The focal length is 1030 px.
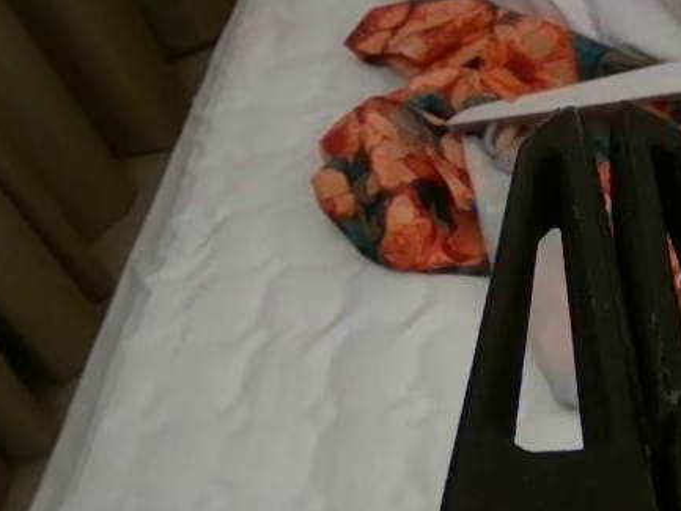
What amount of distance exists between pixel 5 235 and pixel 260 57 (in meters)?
0.632

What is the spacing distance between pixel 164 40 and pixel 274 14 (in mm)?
950

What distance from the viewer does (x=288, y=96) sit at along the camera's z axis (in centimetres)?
97.3

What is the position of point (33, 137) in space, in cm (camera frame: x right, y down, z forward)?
(-45.5, -18.2, 163.6)

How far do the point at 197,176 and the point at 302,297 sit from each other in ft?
0.651

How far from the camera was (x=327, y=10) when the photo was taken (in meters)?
1.038

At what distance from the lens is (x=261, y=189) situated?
0.899 metres

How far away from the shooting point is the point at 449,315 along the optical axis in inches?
29.46

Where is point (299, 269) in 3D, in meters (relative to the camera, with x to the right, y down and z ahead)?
(-0.029, 0.010, 0.825)

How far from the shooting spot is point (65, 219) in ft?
5.453

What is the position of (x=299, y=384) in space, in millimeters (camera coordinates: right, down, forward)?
(-26, 92, 754)

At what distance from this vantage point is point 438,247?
2.537 ft

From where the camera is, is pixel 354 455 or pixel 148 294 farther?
pixel 148 294

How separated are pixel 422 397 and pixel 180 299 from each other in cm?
23.6

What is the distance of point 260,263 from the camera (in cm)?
84.4

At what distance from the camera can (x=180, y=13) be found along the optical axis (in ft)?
6.430

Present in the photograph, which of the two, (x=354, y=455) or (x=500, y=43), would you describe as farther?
(x=500, y=43)

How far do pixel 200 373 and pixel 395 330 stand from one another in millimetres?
150

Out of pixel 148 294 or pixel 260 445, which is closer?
pixel 260 445

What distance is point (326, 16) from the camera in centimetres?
103.3

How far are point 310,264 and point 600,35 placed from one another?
29.9 cm
